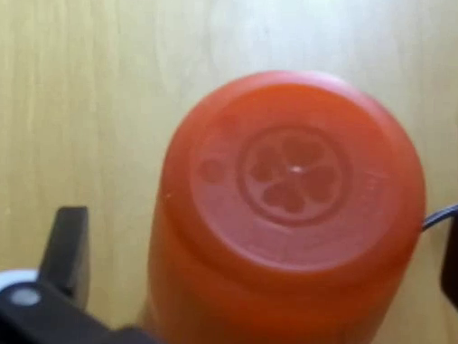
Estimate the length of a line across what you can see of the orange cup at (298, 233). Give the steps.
True size: about 5.3 cm
Opposite edges: (155, 205), (410, 255)
Size in pixels = sqrt((410 - 155)^2 + (255 - 205)^2) = 260 px
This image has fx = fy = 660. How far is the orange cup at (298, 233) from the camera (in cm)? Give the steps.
Depth = focal length * true size / size in pixels = 660 * 5.3 / 260 = 13.5 cm
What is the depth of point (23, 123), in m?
0.286
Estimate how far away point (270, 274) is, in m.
0.129
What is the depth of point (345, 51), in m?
0.288
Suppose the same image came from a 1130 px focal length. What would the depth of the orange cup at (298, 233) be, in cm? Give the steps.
Depth = focal length * true size / size in pixels = 1130 * 5.3 / 260 = 23.0 cm
